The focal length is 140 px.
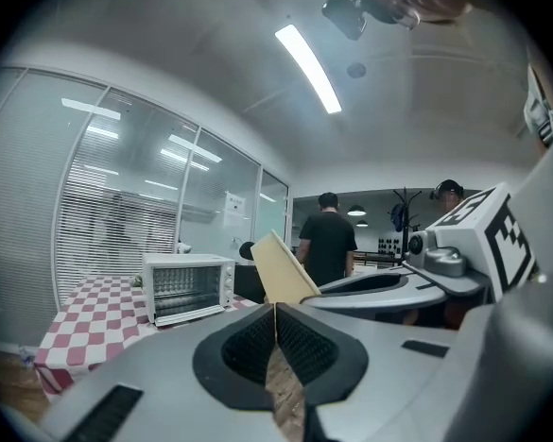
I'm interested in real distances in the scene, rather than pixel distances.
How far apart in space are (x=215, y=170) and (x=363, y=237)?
6.925m

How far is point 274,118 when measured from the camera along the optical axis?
231.8cm

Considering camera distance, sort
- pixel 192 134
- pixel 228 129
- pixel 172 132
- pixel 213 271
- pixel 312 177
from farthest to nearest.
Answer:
1. pixel 312 177
2. pixel 228 129
3. pixel 192 134
4. pixel 172 132
5. pixel 213 271

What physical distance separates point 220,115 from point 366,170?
8.024 feet

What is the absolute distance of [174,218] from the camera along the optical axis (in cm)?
117.4

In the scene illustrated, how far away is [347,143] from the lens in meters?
2.511

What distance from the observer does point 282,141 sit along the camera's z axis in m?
2.755

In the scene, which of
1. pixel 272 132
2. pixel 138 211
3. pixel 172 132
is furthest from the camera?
pixel 272 132

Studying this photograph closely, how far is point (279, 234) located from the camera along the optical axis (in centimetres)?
266.6

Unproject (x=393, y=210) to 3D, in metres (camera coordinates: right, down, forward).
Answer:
(1.146, -0.120, 1.184)

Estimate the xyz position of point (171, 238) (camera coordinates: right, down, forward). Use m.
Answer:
(-0.980, 0.154, 1.140)

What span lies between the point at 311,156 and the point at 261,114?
1331 millimetres

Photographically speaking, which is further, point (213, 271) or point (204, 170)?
point (204, 170)

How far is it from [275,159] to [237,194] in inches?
46.57

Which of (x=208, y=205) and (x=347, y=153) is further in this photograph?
(x=347, y=153)

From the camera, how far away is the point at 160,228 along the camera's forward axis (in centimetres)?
106.0

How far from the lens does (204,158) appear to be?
1.440 m

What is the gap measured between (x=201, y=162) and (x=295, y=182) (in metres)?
2.068

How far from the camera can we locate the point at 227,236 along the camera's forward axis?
1678mm

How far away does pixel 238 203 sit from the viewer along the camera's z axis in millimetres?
1840

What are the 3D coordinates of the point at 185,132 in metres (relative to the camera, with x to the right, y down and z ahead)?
(-0.952, -0.960, 1.237)

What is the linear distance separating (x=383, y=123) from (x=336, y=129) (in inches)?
32.40

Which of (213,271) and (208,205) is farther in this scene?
(208,205)
